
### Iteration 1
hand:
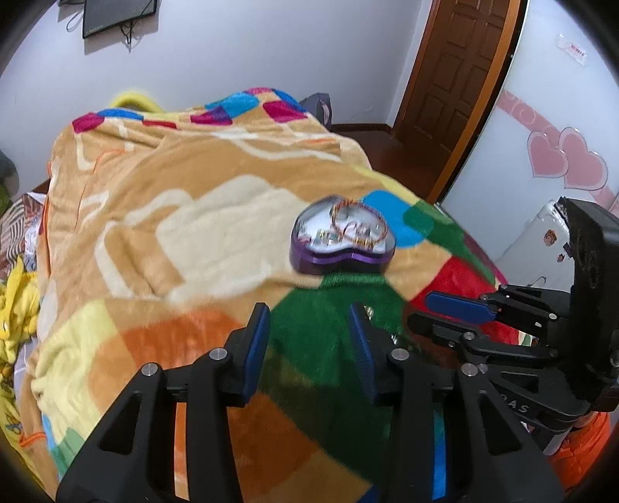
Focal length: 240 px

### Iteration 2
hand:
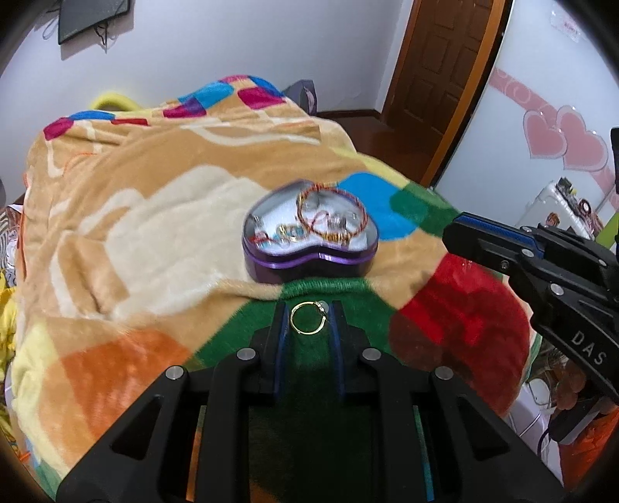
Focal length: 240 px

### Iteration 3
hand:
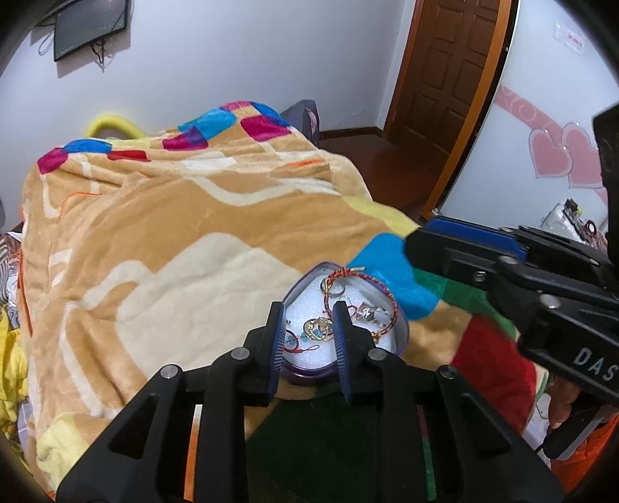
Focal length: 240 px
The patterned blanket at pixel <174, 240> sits 216 mm from the camera.
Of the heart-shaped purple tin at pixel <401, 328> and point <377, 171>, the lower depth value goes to the heart-shaped purple tin at pixel <401, 328>.
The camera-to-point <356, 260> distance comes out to 244 mm.
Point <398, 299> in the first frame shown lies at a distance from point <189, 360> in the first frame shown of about 186 mm.
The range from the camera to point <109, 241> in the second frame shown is 171 mm.
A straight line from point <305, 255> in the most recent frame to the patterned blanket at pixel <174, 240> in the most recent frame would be 136 mm long.
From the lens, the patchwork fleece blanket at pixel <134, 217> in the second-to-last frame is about 194 mm away.
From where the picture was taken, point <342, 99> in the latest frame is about 1534 mm away.
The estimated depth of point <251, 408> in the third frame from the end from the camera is 123 mm.
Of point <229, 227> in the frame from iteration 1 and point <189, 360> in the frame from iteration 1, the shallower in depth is point <189, 360> in the frame from iteration 1.
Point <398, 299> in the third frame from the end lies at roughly 211 mm from the camera.
